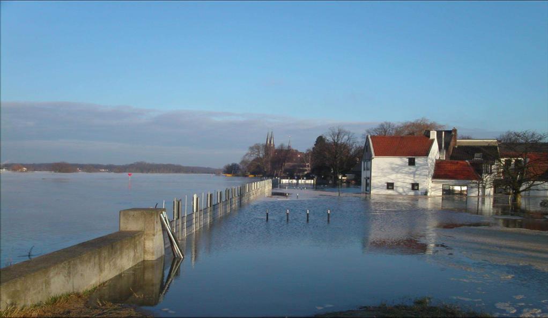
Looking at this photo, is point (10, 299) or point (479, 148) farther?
point (479, 148)

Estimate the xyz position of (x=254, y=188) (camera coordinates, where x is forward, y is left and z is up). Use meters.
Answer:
(47.06, 1.94, -3.00)

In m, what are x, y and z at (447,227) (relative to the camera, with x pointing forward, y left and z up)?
(22.21, -8.35, -3.30)

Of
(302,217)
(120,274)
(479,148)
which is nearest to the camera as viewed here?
(120,274)

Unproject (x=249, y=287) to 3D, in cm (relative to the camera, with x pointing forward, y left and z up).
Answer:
(964, 51, -268)

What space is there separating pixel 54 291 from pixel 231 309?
2.84 m

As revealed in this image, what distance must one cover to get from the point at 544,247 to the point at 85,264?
15.6 metres

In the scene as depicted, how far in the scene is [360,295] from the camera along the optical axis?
363 inches

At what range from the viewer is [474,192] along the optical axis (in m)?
47.1

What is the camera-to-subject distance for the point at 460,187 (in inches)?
1863

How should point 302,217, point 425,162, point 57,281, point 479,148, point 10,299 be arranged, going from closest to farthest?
point 10,299, point 57,281, point 302,217, point 425,162, point 479,148

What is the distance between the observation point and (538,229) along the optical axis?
2221 centimetres

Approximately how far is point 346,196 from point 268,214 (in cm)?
2013

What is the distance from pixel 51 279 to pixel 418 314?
5.69 metres

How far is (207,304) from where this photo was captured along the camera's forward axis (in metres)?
8.20

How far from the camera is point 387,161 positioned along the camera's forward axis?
49.0m

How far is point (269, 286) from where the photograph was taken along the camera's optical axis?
9804 millimetres

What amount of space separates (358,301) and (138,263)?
5.55 meters

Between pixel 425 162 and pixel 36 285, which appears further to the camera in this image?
pixel 425 162

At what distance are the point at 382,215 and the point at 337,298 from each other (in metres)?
19.6

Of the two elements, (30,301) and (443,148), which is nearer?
(30,301)

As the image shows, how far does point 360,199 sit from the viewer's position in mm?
41433

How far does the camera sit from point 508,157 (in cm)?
3846
